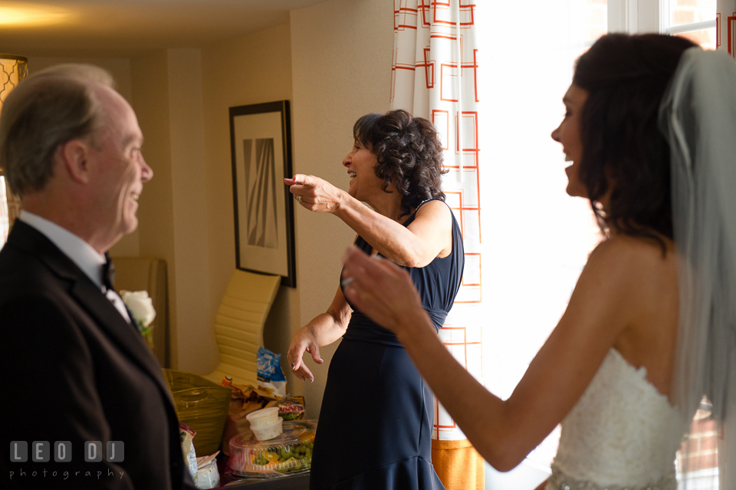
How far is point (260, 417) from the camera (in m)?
2.939
